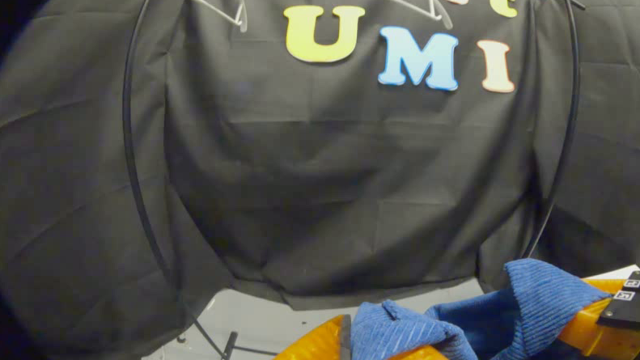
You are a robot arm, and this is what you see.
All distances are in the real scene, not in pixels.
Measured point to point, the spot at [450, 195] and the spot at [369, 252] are 43 centimeters apart.
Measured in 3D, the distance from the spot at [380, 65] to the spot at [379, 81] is 7 centimeters.
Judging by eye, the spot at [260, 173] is 97 centimeters from the camera.
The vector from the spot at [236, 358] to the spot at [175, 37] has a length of 158 centimeters.
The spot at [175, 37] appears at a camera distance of 85 centimeters.
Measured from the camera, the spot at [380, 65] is 87 centimeters away.
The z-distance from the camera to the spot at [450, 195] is 96 centimeters.
